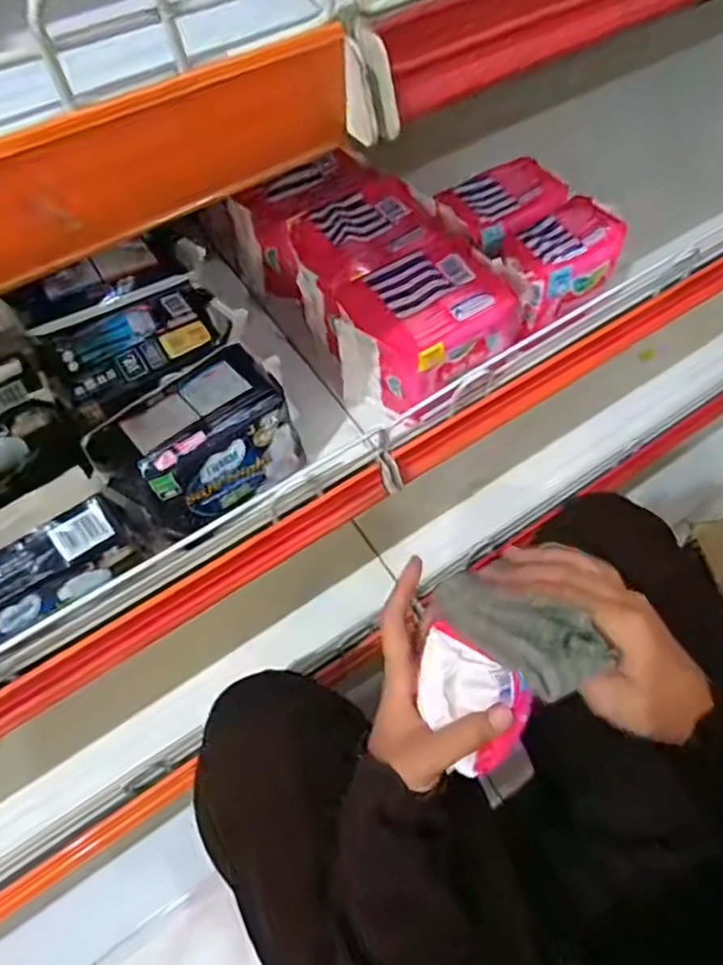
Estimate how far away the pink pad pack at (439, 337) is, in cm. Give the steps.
Edge pixels: (344, 394), (514, 289)
Real size ≈ 15.4 cm
Apparent size = sqrt((514 - 344)^2 + (394 - 289)^2) = 200 px
Focal length ≈ 620 px
Depth = focal length * real size / apparent size = 620 * 15.4 / 200 = 47.7 cm
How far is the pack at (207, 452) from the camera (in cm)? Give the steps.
Edge pixels: (114, 491), (280, 384)
Real size ≈ 13.4 cm
Apparent size = sqrt((280 - 114)^2 + (491 - 384)^2) = 197 px
Depth = focal length * real size / apparent size = 620 * 13.4 / 197 = 42.2 cm
